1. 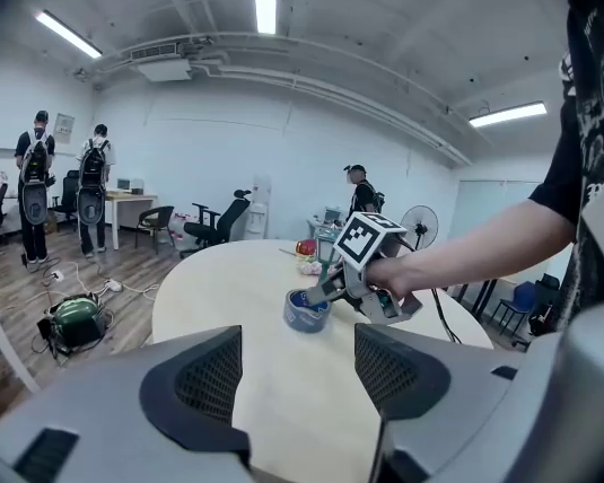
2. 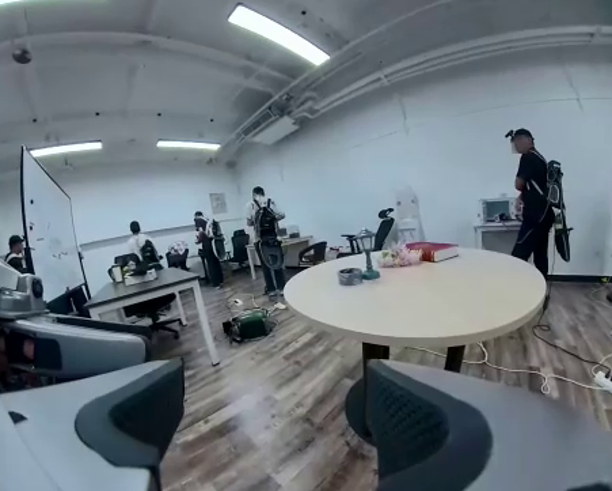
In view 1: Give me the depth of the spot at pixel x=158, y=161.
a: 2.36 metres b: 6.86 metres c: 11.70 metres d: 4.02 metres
a

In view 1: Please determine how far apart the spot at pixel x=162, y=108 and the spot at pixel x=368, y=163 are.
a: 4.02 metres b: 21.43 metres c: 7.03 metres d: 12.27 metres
a

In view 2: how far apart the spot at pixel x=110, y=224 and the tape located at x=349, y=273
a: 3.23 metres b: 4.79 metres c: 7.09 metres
b

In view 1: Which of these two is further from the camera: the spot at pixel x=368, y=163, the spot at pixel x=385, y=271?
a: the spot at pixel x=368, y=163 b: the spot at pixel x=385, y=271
a

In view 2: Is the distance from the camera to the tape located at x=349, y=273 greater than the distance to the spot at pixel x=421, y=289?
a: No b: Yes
b

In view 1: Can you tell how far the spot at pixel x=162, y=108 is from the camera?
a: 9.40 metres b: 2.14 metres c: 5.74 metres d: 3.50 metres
b

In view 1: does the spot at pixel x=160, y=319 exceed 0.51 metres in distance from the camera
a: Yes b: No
b

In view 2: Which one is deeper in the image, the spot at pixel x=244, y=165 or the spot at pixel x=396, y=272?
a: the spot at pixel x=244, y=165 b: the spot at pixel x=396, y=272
a

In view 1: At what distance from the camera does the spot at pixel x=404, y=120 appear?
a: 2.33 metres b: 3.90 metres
a

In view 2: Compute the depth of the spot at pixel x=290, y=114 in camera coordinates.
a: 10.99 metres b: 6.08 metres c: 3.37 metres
c

